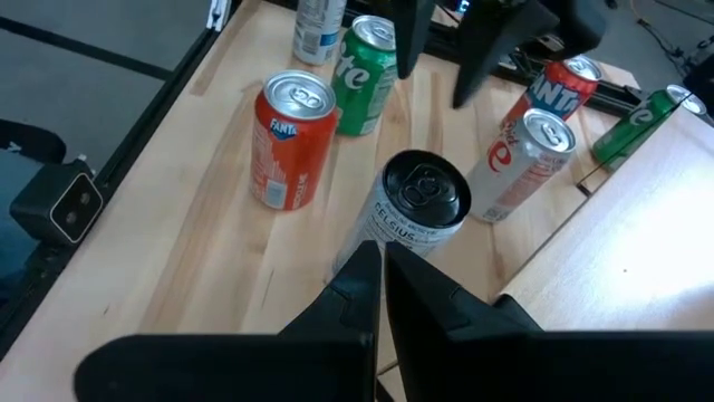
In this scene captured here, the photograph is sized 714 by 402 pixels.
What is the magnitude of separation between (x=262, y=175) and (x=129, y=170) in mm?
132

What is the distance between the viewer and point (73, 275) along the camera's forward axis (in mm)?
273

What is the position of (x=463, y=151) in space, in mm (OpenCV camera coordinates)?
(142, -60, 474)

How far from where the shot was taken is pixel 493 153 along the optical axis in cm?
36.1

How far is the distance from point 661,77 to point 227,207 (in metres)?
3.807

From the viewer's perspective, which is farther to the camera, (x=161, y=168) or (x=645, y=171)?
(x=161, y=168)

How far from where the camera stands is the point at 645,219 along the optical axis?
0.259 meters

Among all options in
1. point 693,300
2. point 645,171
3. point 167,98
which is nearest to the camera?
point 693,300

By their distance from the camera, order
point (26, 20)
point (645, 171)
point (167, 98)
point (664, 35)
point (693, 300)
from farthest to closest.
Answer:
point (664, 35), point (26, 20), point (167, 98), point (645, 171), point (693, 300)

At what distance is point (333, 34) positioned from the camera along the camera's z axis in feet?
1.518

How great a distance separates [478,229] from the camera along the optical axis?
40.5 cm

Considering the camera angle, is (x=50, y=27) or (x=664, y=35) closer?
(x=50, y=27)

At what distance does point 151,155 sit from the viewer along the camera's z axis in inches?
13.73

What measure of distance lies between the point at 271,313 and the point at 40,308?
16.1cm

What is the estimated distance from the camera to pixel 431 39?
58.8cm

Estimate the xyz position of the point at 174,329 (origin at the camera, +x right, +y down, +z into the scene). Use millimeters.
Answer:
(-135, 99, 271)

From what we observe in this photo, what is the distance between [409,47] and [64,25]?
2.000 meters

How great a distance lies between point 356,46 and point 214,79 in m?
0.188

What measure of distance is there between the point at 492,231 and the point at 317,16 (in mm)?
327

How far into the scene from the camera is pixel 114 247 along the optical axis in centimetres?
29.3

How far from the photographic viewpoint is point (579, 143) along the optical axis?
0.560m

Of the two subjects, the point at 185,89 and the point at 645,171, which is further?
the point at 185,89

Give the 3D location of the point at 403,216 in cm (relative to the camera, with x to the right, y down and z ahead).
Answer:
(2.6, 1.0, 19.3)
